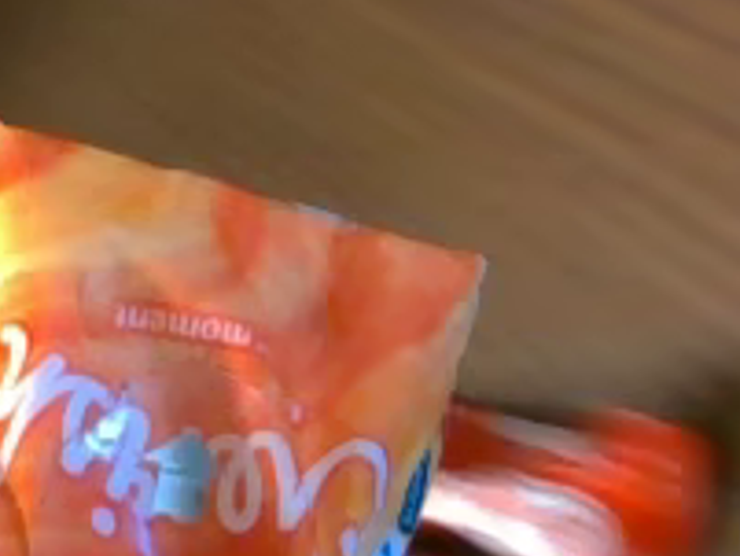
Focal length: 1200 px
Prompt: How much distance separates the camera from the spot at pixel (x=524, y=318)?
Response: approximately 21.4 cm

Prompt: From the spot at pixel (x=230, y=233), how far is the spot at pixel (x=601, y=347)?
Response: approximately 11.7 cm

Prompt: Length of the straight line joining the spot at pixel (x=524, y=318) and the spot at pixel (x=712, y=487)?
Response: approximately 4.0 cm

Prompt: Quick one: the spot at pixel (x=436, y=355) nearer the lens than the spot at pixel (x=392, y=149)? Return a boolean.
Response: true

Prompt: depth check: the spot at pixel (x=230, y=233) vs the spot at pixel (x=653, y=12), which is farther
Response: the spot at pixel (x=653, y=12)

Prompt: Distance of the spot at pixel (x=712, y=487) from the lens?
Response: approximately 19.4 cm

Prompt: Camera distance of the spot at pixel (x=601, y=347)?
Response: approximately 20.6 cm

